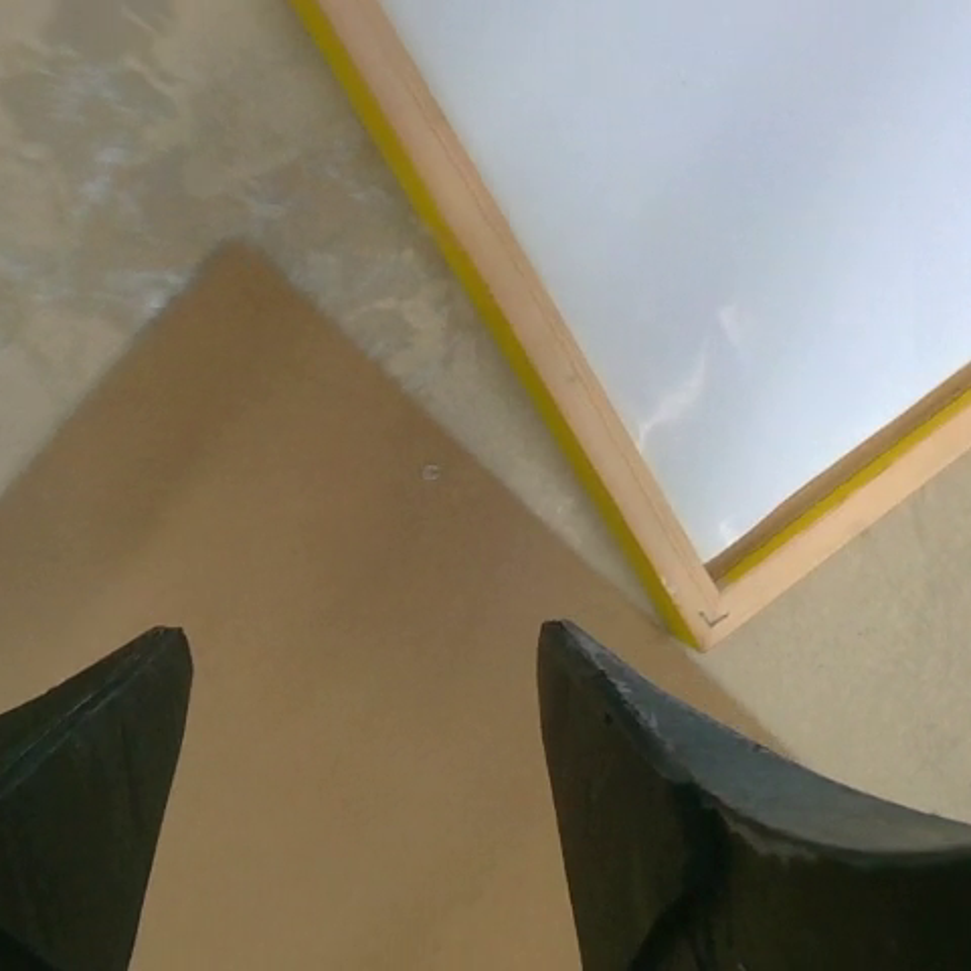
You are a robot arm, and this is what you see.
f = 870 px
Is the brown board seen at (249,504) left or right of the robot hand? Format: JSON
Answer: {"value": "left"}
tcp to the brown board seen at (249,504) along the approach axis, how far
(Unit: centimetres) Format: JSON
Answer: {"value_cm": 9.0}
